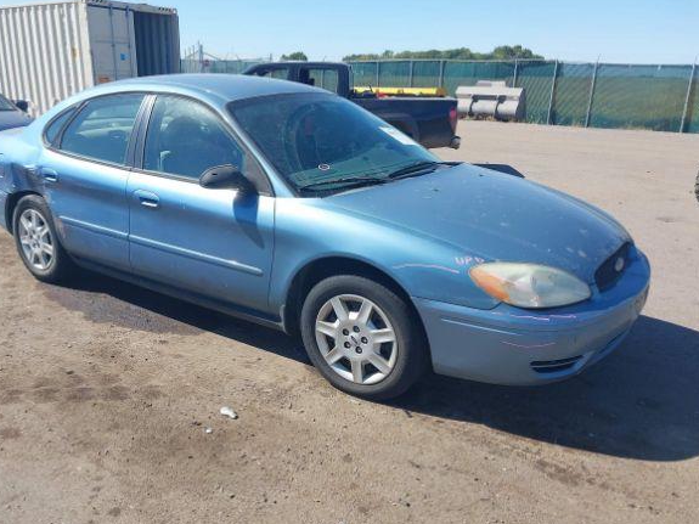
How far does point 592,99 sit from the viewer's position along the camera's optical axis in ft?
75.8

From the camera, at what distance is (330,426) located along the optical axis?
3.20 metres

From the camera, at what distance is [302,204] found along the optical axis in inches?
135

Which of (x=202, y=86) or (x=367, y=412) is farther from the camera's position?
(x=202, y=86)

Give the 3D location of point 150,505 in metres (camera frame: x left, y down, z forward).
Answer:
(0.83, 1.01, 2.61)

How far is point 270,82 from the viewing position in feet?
14.6

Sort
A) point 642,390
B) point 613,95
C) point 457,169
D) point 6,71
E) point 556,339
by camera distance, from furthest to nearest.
point 613,95 → point 6,71 → point 457,169 → point 642,390 → point 556,339

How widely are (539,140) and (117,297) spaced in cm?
1496

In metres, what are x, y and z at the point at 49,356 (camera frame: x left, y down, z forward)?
(1.86, 0.59, 3.86)

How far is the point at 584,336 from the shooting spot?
300 centimetres

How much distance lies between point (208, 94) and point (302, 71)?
5.61m

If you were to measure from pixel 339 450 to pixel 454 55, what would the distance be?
6862 centimetres

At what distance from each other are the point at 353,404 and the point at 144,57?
11.4 m

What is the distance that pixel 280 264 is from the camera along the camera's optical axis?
11.5 feet

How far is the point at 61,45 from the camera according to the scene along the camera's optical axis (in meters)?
11.8

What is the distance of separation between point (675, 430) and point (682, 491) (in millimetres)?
520

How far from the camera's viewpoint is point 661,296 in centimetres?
506

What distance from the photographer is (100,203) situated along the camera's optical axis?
4.23 meters

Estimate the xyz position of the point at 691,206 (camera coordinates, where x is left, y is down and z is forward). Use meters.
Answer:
(-4.59, -0.75, 8.57)

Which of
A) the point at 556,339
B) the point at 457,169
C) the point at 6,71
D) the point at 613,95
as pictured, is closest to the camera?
the point at 556,339

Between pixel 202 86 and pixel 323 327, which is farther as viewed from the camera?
pixel 202 86

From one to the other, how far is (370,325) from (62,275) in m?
2.86

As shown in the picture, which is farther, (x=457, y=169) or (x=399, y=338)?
(x=457, y=169)
